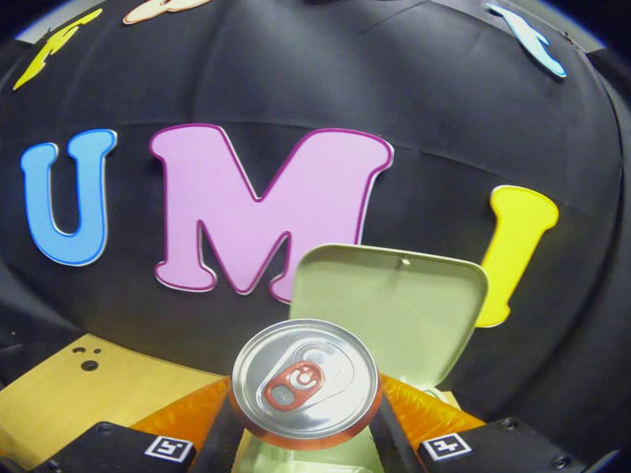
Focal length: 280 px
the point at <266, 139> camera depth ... 0.34 m
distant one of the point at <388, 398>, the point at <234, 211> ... The point at <234, 211>
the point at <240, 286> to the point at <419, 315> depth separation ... 0.18 m
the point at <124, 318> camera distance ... 0.48 m
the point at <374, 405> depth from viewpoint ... 0.08 m
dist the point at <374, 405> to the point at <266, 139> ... 0.35 m
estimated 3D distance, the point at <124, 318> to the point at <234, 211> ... 0.42 m
